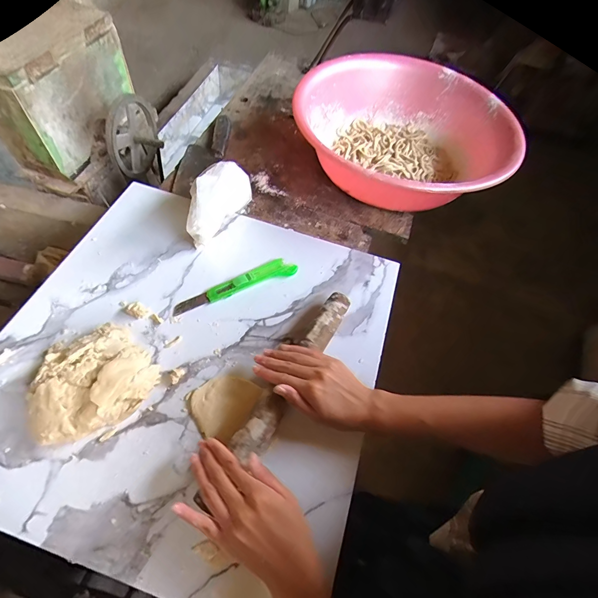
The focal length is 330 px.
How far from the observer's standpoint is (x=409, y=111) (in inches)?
29.70

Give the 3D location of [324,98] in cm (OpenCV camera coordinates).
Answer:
(5.2, -41.0, 67.6)

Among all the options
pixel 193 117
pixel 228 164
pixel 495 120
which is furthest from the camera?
pixel 193 117

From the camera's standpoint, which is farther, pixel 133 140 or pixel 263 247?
pixel 133 140

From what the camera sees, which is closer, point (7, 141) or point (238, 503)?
point (238, 503)

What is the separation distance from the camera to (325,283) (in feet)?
1.718

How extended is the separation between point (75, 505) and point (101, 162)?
828 mm

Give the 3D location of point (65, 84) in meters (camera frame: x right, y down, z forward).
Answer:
(-0.524, -0.482, 0.742)

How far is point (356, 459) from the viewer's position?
401 mm

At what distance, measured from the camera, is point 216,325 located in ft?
1.550

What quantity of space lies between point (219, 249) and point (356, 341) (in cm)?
26.3

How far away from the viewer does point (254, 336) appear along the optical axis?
1.537 ft

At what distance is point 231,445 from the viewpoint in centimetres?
36.1

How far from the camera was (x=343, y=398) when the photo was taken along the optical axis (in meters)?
0.374

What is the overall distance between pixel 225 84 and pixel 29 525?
2407mm

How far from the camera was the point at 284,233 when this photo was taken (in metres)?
0.565

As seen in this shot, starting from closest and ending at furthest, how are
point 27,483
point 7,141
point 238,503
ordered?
point 238,503 < point 27,483 < point 7,141

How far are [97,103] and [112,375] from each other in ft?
2.712

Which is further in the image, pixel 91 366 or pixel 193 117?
pixel 193 117

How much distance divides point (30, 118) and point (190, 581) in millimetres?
874

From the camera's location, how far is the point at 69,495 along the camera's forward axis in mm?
358

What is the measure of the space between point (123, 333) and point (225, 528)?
26.3 cm

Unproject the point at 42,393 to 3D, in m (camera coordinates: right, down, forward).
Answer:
(-0.280, 0.103, 0.360)
